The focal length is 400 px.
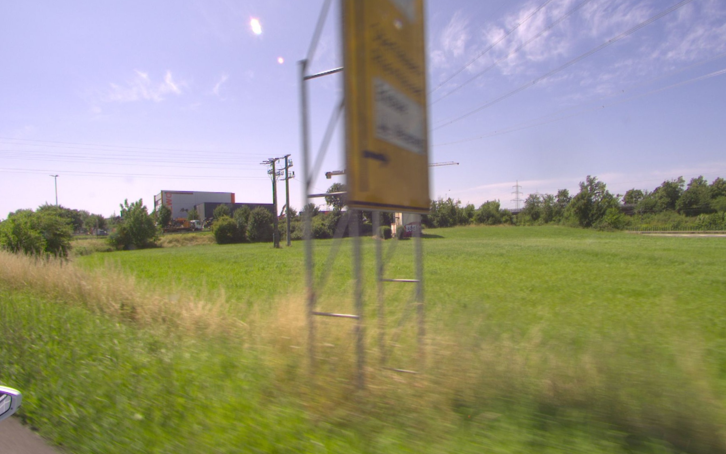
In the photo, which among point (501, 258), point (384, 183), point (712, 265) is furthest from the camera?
point (501, 258)

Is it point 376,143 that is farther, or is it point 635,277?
point 635,277

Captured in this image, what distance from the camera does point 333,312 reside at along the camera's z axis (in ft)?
40.8

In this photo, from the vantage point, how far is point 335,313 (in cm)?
1244

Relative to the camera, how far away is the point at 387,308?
41.4 feet

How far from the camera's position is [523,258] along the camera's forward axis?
2962 centimetres

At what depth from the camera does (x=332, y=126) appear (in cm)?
339

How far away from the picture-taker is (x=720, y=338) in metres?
8.96

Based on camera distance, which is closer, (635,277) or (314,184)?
(314,184)

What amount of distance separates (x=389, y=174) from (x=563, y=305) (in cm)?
1223

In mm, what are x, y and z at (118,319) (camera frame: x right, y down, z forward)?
(-3923, 1436, 6443)

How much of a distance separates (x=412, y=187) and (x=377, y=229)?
627 millimetres

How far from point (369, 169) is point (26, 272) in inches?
426

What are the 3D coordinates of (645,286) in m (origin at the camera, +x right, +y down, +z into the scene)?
(11.59, 2.33, 15.89)

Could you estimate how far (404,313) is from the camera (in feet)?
39.9

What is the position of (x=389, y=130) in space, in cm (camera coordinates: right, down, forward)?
(25, -88, 377)

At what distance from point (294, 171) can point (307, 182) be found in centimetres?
7490

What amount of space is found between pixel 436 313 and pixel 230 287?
1159 centimetres

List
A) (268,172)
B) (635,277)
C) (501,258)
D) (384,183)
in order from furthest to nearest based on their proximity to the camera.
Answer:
1. (268,172)
2. (501,258)
3. (635,277)
4. (384,183)

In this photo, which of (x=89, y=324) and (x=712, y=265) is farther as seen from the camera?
(x=712, y=265)

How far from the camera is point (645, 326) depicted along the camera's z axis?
1009 centimetres

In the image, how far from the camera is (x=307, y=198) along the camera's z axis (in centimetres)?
347

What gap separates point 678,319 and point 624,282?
23.6 ft
